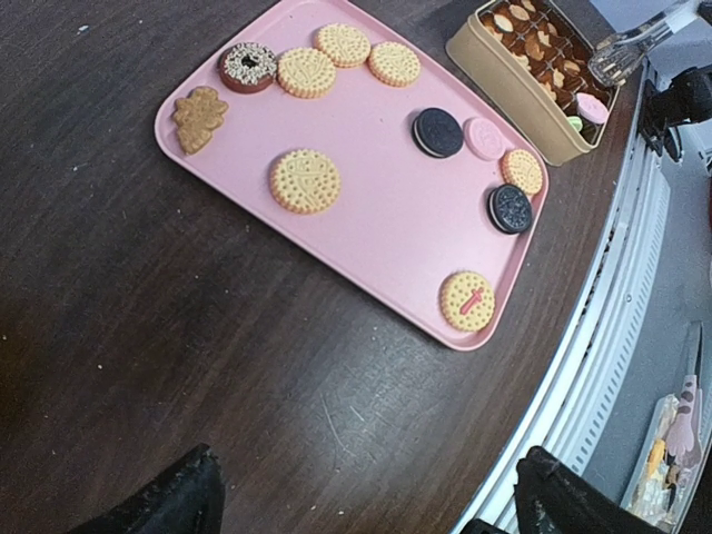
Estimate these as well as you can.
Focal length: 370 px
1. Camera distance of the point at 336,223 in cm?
26.6 cm
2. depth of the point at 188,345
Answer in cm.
22.3 cm
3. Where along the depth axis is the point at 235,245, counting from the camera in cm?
24.2 cm
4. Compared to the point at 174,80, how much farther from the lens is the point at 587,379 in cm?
10.6 cm
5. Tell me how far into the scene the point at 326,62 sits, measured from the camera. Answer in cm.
26.9 cm
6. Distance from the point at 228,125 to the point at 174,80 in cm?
6.5 cm
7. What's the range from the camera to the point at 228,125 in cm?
24.5 cm
